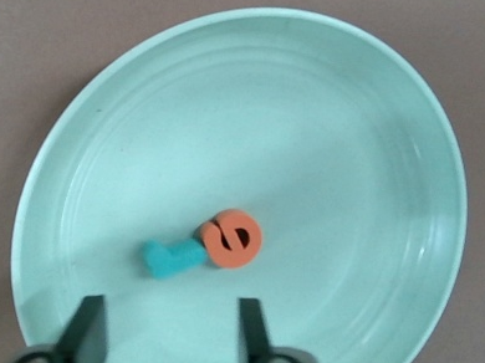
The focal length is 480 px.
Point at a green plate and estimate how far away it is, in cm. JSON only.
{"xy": [281, 116], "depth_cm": 21.4}
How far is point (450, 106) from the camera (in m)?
0.24
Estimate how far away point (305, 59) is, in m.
0.20
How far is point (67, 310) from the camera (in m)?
0.20
